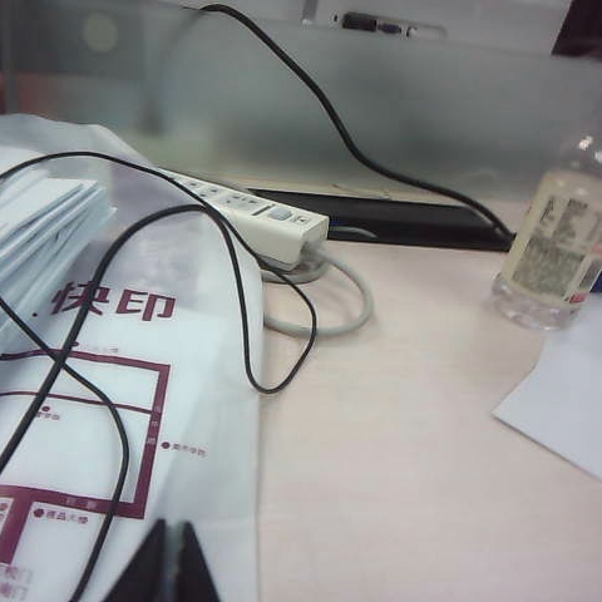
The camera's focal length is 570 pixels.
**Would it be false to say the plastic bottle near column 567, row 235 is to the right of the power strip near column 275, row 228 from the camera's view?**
No

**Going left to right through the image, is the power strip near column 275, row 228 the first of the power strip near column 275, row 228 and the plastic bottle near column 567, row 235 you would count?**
Yes

